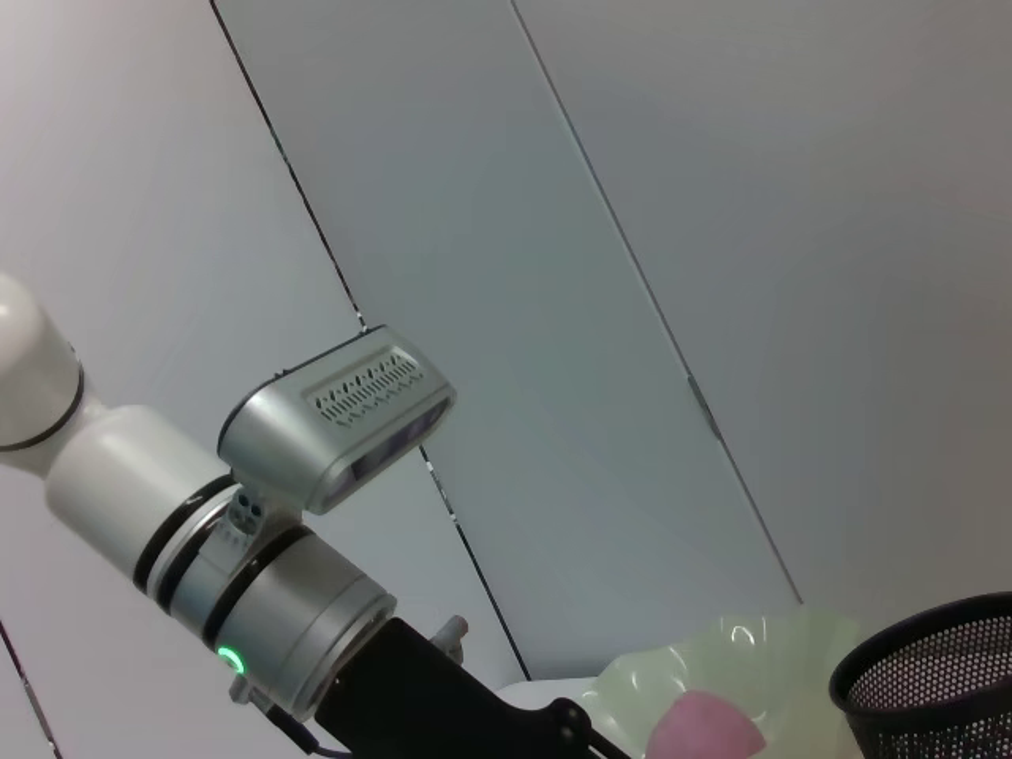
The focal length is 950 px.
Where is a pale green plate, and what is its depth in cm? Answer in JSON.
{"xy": [791, 649], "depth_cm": 58.9}
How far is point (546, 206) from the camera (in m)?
0.70
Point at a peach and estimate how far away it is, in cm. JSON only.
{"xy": [707, 732], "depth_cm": 50.5}
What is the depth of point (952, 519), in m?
0.54
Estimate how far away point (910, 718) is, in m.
0.29
